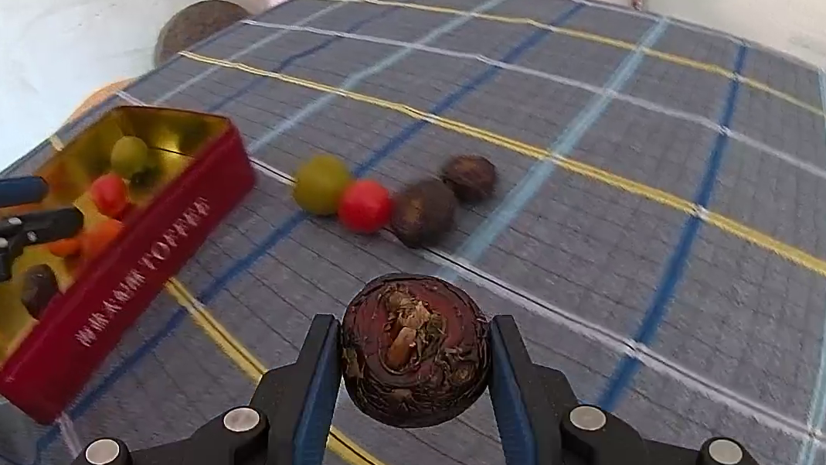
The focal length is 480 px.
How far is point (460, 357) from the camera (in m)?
0.104
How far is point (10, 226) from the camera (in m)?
0.183
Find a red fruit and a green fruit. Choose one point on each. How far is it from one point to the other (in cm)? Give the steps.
Red fruit: at (365, 206), depth: about 26.2 cm
Green fruit: at (323, 184), depth: about 27.7 cm
Gap in the image plane: about 3.0 cm
Depth gap = 27.7 - 26.2 = 1.5 cm
Straight-line distance = sqrt(gap in the image plane^2 + depth gap^2) = sqrt(3.0^2 + 1.5^2) = 3.4 cm
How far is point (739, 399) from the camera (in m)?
0.166
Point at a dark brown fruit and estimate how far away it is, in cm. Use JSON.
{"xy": [416, 350], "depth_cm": 10.2}
